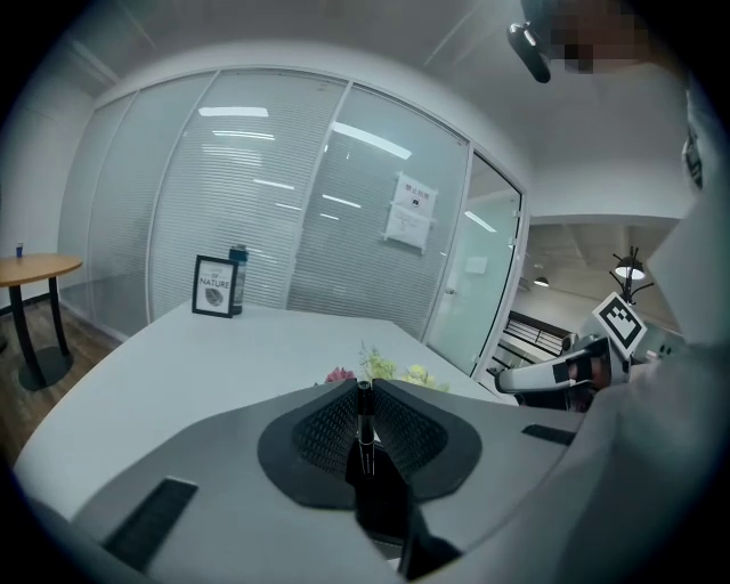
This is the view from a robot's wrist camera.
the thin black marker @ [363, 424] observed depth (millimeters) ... 98
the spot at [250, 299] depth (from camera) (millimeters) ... 950
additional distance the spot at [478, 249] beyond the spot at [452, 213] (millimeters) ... 481
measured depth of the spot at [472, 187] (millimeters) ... 1347
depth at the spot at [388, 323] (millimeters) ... 937
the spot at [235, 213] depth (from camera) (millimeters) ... 831
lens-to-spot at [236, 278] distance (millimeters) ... 516
